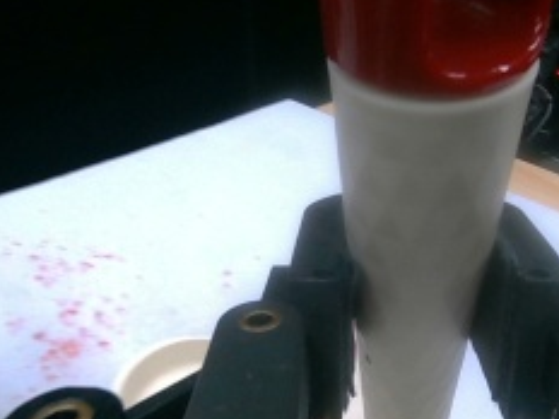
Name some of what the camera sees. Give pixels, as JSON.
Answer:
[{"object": "glossy red cap", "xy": [434, 1]}]

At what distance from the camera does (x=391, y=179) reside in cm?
6.8

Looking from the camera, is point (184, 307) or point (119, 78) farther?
point (119, 78)

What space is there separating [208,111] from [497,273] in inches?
52.17

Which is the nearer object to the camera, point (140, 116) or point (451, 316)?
point (451, 316)

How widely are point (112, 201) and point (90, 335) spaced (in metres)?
0.14

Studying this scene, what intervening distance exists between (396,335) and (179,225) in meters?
0.32

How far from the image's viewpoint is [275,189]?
42.6 cm

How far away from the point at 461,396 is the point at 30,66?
100.3 centimetres

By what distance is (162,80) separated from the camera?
123.6cm

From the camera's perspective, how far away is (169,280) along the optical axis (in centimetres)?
33.7

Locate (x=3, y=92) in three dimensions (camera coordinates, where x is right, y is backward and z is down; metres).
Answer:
(-0.476, -1.013, -0.205)

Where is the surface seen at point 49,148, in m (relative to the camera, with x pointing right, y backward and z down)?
(-0.438, -1.105, -0.118)

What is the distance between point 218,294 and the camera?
1.062 feet

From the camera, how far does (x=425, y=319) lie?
3.24 inches

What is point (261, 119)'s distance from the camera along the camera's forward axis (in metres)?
0.54

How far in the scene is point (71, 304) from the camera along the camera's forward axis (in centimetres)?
32.4

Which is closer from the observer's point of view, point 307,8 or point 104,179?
point 104,179
